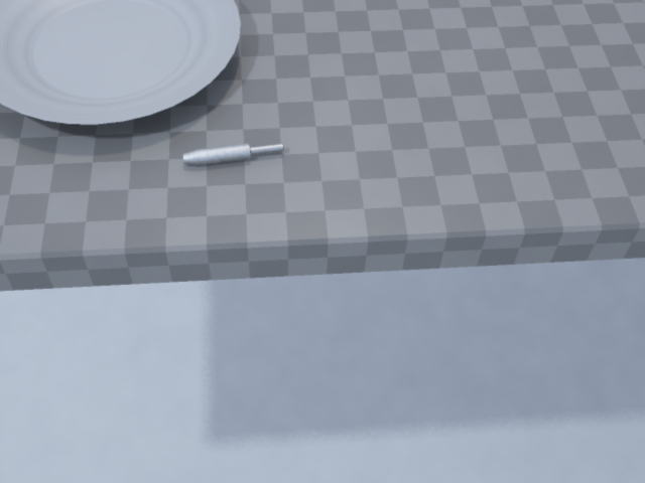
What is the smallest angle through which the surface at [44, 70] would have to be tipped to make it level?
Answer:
roughly 1 degree
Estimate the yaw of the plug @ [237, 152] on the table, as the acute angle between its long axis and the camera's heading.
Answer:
roughly 77 degrees
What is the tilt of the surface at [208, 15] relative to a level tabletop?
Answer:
roughly 21 degrees
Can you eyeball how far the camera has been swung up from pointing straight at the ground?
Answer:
roughly 37 degrees
